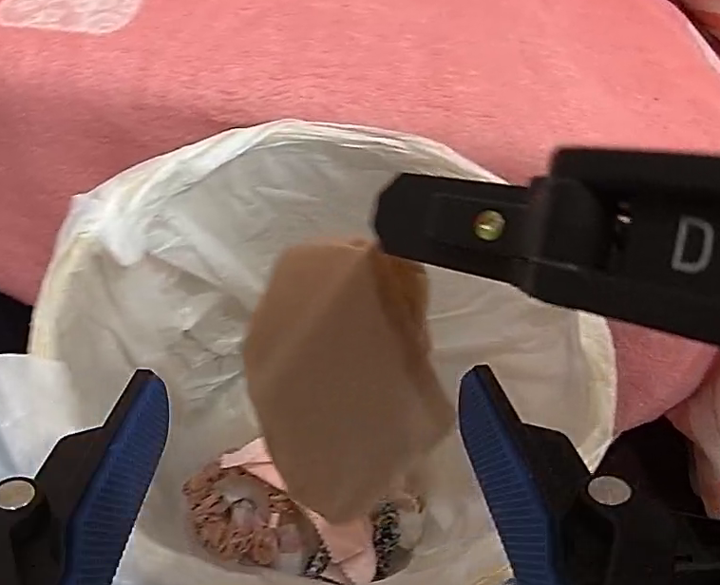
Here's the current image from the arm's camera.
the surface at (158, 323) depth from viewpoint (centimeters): 31.1
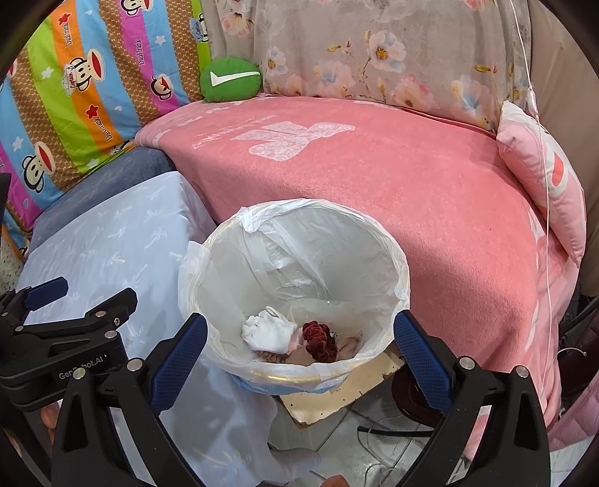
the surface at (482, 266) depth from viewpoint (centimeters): 21.7
